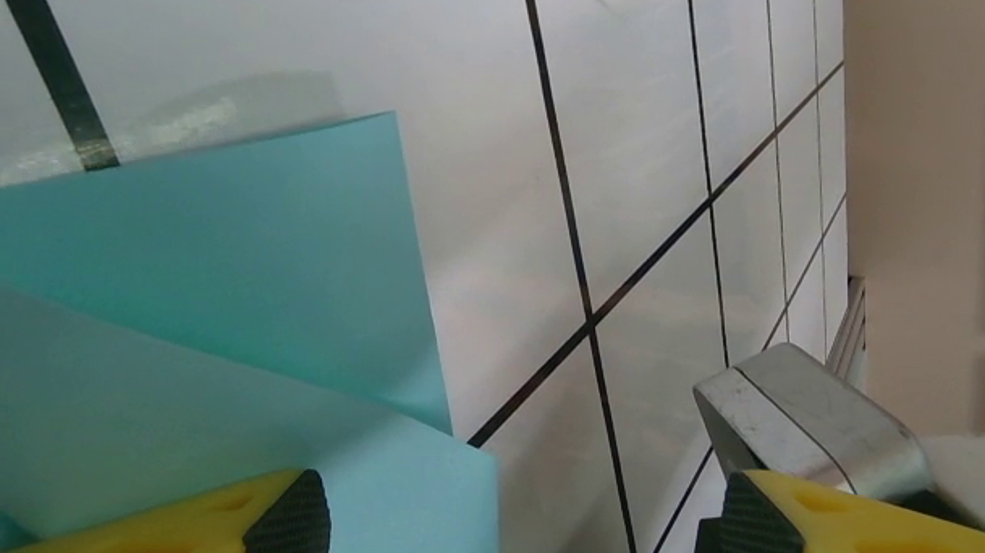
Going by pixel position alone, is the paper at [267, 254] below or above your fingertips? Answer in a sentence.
The paper at [267, 254] appears above the fingertips in the 2D image.

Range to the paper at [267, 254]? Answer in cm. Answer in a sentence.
It's roughly 9.6 centimeters from the lens.

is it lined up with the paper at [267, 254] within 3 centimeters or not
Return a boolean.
false

